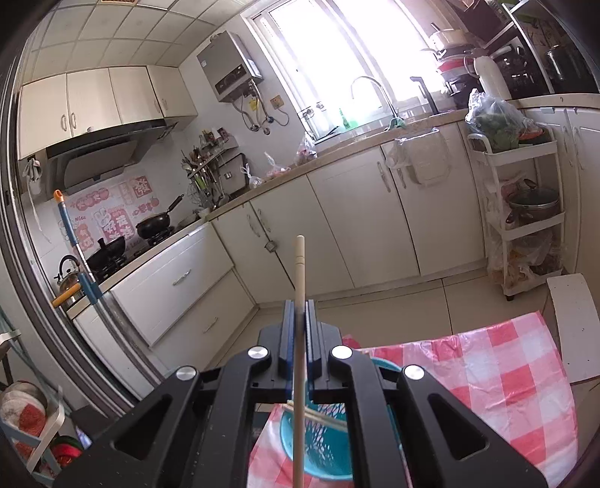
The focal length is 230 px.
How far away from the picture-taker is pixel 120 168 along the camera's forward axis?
131.8cm

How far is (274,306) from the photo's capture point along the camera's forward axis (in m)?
1.568

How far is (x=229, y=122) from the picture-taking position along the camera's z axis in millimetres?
1562

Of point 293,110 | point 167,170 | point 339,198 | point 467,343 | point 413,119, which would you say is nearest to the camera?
point 467,343

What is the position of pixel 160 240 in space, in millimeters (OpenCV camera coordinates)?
(-881, -70, 1266)

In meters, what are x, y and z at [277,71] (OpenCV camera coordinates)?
(-0.163, -1.282, 1.282)

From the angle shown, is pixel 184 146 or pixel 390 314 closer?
pixel 390 314

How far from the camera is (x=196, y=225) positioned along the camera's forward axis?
130.2cm

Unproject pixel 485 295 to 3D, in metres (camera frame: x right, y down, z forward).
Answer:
(0.850, 0.205, 0.791)

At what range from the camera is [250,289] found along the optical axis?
5.123 feet

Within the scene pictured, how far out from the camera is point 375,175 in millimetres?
930

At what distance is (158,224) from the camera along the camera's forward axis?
129.5 cm

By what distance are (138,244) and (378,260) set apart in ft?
5.344

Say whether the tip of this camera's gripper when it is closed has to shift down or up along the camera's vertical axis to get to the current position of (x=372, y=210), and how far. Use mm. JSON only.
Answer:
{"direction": "up", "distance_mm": 221}

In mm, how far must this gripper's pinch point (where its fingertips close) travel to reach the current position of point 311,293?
1282

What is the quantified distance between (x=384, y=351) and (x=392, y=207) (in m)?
0.744

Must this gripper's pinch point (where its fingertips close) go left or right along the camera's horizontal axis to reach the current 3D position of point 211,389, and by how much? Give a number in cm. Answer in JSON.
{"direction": "left", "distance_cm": 3.1}

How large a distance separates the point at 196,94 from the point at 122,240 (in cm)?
141.1

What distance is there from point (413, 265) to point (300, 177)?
2.328 feet

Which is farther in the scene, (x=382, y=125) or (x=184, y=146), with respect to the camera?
(x=184, y=146)

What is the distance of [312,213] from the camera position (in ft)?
3.718

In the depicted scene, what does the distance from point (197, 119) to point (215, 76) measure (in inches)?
18.84

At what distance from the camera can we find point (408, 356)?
13.57 inches

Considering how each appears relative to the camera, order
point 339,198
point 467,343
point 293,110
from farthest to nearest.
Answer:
point 293,110
point 339,198
point 467,343

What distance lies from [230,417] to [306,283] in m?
1.328

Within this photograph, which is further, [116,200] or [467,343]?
[116,200]

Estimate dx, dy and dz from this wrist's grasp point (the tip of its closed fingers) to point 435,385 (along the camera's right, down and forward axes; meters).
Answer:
(0.043, 0.007, -0.073)
